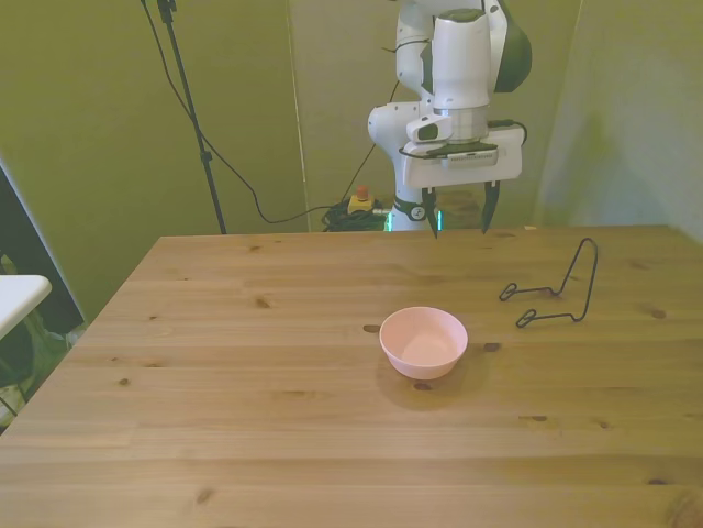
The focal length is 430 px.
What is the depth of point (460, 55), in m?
0.612
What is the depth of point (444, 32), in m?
0.614
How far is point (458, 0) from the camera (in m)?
0.791
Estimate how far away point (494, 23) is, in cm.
73.3
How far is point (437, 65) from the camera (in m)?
0.638
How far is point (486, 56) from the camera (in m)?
0.621
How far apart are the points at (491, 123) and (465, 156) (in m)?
0.064
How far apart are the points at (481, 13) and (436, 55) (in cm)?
8.0
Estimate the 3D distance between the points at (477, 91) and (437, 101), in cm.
5.9
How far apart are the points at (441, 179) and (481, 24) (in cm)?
22.7
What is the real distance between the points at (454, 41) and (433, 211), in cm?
26.4
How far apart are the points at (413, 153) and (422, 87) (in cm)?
11.6
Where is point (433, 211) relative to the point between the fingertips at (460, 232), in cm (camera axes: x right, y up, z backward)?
-5.5, 3.4, 3.0
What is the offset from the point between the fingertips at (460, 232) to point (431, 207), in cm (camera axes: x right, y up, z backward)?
-5.9, 4.1, 3.3
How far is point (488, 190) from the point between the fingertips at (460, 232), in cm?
8.9
